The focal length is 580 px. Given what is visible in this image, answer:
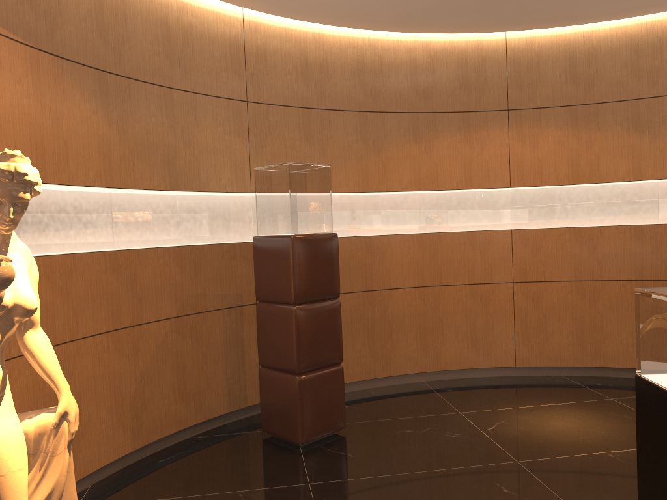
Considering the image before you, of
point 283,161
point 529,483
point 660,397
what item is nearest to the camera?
point 660,397

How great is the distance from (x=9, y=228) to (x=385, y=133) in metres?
3.98

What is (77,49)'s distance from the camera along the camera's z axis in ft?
11.5

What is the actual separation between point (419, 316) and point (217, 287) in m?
2.06

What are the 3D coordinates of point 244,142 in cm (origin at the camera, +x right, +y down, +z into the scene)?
(-72, -88, 470)

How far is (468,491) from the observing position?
3.30 meters

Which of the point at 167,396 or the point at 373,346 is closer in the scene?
the point at 167,396

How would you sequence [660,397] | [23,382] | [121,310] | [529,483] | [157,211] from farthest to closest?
[157,211], [121,310], [529,483], [23,382], [660,397]

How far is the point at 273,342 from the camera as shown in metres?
4.13

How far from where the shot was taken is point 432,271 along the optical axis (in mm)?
5567

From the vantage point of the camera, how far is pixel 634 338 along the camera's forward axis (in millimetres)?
5392

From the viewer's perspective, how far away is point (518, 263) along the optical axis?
561 centimetres

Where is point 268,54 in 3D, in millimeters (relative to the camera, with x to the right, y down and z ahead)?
(-545, -1645, 4856)

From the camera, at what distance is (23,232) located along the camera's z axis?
3.08 metres

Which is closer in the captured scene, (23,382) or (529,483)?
(23,382)

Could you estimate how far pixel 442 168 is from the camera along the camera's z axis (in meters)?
5.55

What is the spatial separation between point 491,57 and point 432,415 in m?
3.38

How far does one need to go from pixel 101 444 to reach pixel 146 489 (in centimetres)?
41

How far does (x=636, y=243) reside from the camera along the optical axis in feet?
17.5

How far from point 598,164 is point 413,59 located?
1994 mm

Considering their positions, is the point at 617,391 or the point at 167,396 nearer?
the point at 167,396

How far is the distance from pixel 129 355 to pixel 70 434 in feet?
5.74

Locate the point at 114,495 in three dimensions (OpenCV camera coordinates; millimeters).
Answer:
(-1301, 1460, 3440)
